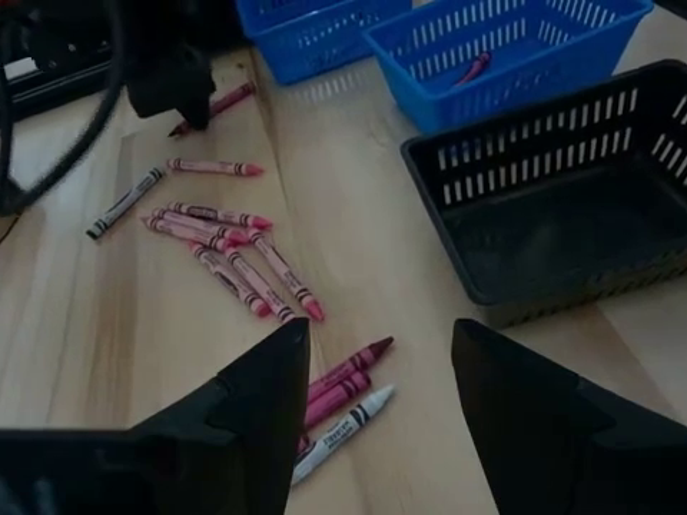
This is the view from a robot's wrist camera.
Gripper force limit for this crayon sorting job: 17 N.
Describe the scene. Crayons, many of them pink, lie scattered on a light wooden surface. Blue and black plastic baskets with slotted sides sit nearby, and dark gripper fingers reach in from the bottom of the view.
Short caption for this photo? Crayons and baskets on a wooden table
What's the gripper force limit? 17 N
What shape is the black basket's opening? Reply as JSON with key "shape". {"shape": "rectangular"}
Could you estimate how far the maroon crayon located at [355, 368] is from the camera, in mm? 229mm, roughly.
